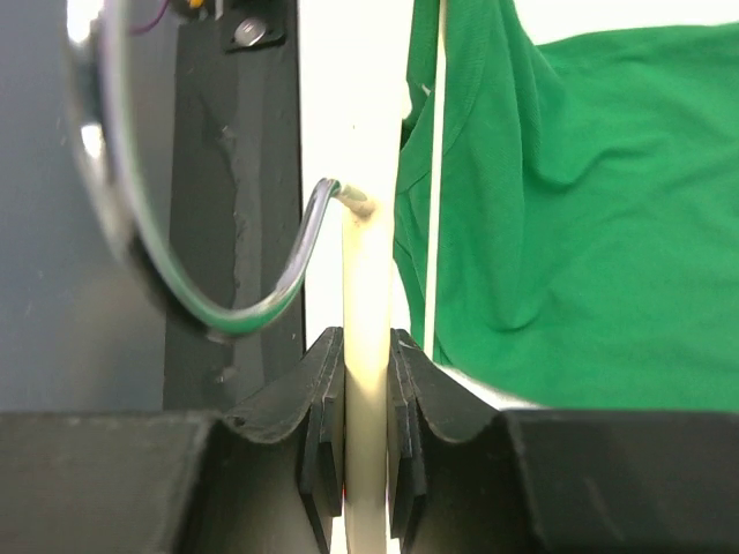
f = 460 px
| camera depth of point (373, 379) | 11 cm. |
| point (127, 406) camera depth | 41 cm. |
| point (537, 324) depth estimate | 35 cm. |
